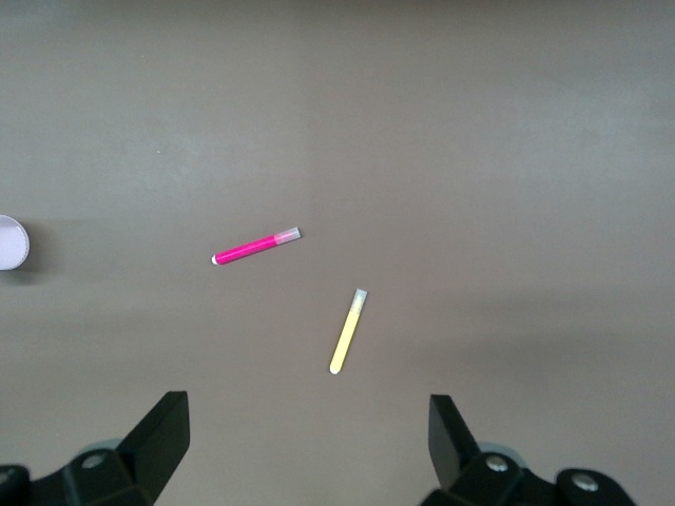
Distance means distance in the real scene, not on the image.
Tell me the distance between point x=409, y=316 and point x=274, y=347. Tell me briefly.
~207 millimetres
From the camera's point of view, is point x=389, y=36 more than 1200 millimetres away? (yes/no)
no
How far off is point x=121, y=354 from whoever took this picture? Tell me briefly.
Looks like 619 millimetres.
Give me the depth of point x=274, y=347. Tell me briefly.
Looks like 614 millimetres.
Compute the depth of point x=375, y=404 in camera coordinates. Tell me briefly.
Point x=375, y=404 sits about 621 millimetres away.
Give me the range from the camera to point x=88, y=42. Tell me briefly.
573 millimetres, roughly.
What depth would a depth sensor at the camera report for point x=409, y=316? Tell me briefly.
That's 606 millimetres.
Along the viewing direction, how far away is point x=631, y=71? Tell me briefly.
I'd estimate 564 millimetres.
